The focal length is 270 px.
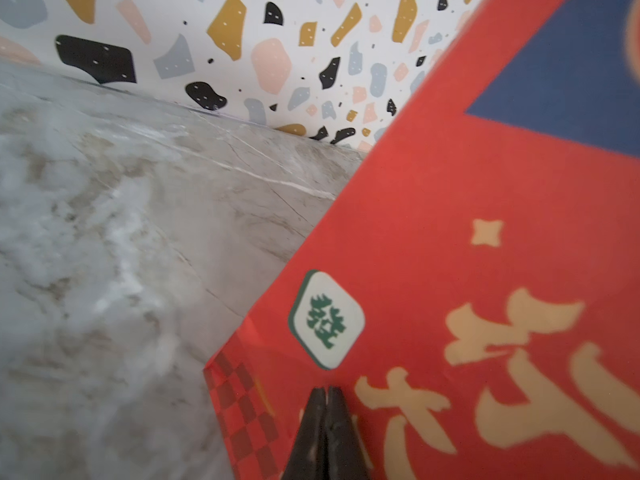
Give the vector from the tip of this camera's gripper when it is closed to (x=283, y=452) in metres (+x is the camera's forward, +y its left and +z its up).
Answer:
(0.020, 0.018, -0.030)

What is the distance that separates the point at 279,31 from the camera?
1.084 ft

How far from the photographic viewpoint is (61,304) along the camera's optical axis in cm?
14.2

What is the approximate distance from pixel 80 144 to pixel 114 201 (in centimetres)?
5.3

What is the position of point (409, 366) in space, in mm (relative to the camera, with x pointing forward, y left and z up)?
(79, -27, -36)

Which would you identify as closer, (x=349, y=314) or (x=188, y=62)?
(x=349, y=314)

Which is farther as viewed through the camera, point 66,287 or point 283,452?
point 66,287

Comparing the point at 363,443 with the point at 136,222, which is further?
the point at 136,222

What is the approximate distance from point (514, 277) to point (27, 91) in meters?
0.321

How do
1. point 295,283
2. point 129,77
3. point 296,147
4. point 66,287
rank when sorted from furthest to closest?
1. point 296,147
2. point 129,77
3. point 66,287
4. point 295,283

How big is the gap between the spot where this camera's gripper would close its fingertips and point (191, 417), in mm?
91

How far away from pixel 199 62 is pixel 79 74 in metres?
0.109

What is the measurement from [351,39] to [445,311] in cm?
41.4

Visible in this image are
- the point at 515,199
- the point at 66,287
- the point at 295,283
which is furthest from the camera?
the point at 66,287

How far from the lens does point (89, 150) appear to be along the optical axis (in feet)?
0.680

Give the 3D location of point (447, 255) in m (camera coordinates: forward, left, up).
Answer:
(0.074, -0.035, -0.004)

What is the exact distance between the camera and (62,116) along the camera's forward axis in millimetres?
213

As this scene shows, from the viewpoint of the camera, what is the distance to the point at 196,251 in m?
0.201

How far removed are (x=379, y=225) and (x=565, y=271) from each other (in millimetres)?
48

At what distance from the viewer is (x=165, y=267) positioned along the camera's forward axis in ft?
0.596

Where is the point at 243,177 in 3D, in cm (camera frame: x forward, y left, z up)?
(28.2, 7.8, 5.9)

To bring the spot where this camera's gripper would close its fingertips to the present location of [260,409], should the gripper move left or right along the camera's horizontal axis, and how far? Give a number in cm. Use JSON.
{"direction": "left", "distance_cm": 3.0}

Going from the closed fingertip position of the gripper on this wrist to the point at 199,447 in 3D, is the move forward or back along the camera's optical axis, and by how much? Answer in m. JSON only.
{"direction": "forward", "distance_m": 0.042}

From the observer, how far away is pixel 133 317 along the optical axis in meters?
0.155

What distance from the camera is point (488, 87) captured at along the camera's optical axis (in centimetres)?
6.7

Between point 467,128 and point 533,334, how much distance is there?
50 millimetres

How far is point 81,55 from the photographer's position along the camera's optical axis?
0.263 meters
